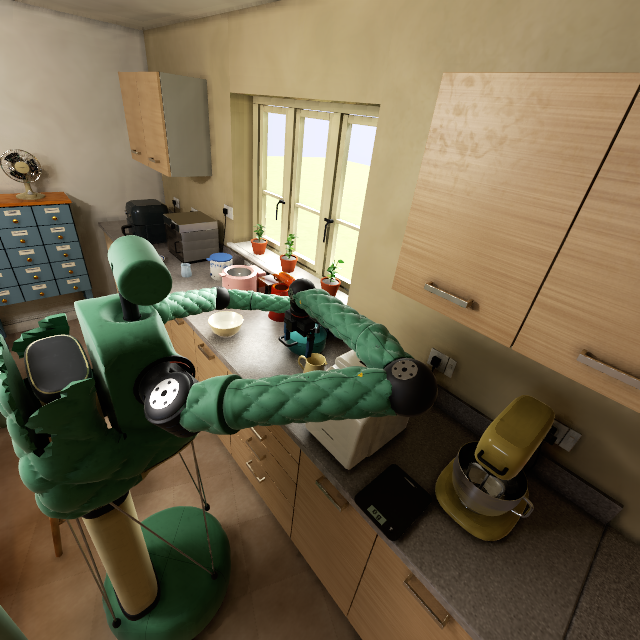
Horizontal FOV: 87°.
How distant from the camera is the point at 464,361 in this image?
4.415ft

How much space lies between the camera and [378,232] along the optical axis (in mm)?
1490

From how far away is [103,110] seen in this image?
276.1 cm

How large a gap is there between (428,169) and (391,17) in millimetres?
722

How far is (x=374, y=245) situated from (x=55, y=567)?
2.148 meters

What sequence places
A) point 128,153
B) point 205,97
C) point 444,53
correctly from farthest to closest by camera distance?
1. point 128,153
2. point 205,97
3. point 444,53

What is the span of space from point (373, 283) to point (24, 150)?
9.587 ft

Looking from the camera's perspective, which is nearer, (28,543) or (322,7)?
(322,7)

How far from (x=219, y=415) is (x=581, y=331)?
0.819 metres

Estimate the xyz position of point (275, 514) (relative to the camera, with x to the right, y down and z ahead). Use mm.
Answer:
(-232, 1013, 1745)

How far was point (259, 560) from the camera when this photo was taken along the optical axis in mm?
1715

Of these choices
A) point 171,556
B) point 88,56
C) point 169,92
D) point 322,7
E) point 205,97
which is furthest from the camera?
point 88,56

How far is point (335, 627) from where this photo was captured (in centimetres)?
152.1

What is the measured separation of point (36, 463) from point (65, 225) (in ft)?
8.622

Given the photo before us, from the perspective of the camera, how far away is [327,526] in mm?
1333

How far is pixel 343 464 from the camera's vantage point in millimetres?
1159

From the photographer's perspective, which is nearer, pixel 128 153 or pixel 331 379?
pixel 331 379

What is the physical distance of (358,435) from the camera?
107.6 cm

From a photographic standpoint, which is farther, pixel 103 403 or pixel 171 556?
pixel 171 556

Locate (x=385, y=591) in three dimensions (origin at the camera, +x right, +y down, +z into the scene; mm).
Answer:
(223, 924, 1140)

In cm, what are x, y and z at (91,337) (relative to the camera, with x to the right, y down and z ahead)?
(-52.7, 4.0, 77.2)

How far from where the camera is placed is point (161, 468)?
2.083 m

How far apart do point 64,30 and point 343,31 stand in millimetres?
2408
